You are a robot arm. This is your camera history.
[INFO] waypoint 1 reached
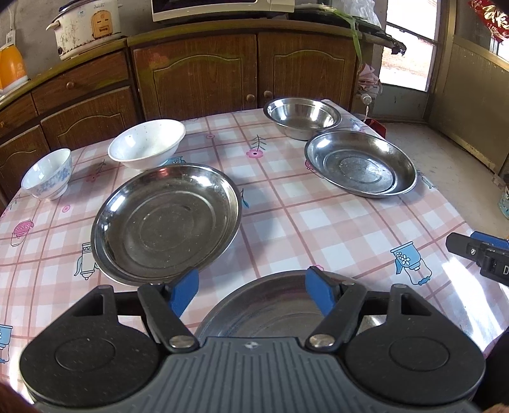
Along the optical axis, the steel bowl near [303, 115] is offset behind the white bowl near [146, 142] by seventy-one millimetres.
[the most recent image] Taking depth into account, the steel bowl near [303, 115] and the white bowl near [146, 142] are three hundred fifty-two millimetres apart.
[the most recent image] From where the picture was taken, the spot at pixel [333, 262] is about two hundred sixty-seven millimetres away.
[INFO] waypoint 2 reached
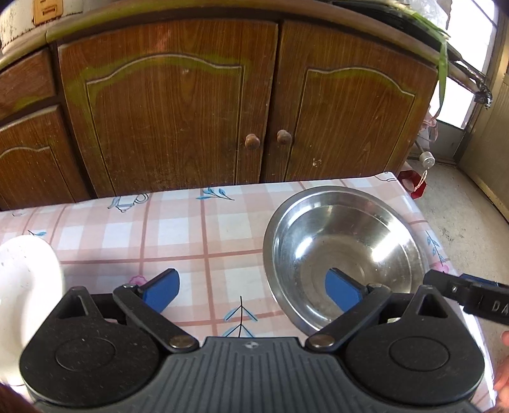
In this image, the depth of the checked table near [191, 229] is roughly two hundred forty-eight millimetres.
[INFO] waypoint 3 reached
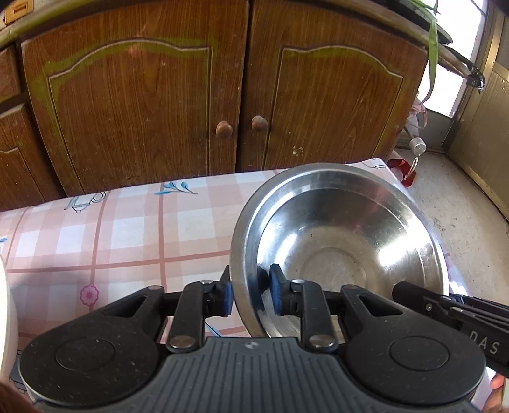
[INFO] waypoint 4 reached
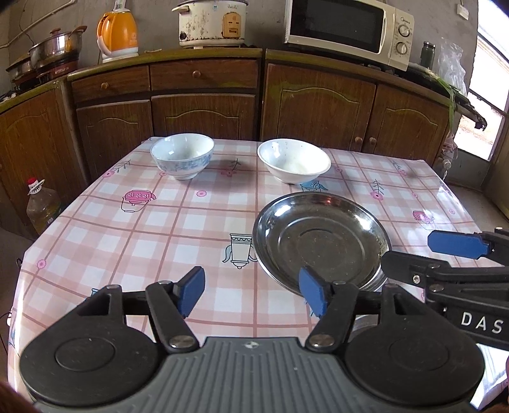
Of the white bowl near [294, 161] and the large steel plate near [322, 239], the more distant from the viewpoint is the white bowl.
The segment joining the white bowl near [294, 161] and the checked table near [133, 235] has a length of three hundred sixty-seven millimetres.
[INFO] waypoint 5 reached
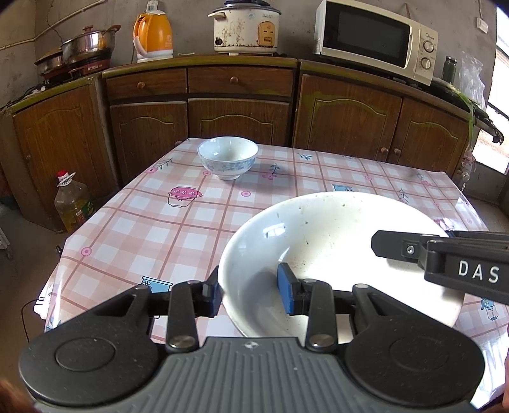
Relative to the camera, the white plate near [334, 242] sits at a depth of one hundred eighty-two millimetres.
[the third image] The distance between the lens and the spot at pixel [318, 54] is two hundred ninety-nine millimetres.
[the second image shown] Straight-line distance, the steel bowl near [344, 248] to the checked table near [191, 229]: one hundred sixty-three millimetres.
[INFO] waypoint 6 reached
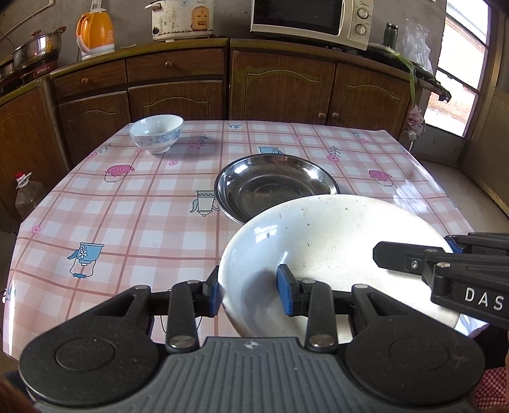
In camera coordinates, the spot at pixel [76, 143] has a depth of eight hundred five millimetres.
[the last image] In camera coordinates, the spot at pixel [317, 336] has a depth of sixty-one millimetres.
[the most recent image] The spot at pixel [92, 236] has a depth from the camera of three hundred fifteen millimetres.
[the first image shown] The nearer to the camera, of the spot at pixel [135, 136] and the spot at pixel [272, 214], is the spot at pixel [272, 214].
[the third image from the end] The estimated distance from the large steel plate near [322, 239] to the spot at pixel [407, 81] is six hundred eighty-six millimetres.
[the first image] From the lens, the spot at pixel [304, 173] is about three hundred ninety millimetres away.
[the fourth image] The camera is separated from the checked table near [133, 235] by three hundred forty-one millimetres.
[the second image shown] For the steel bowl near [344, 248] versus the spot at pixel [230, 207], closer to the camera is the steel bowl near [344, 248].
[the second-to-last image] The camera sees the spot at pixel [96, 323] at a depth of fifty-eight millimetres.
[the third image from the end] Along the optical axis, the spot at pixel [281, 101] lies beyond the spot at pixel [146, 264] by three hundred eighty-seven millimetres.
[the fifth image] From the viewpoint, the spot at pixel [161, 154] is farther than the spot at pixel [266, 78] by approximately two hundred twelve millimetres.
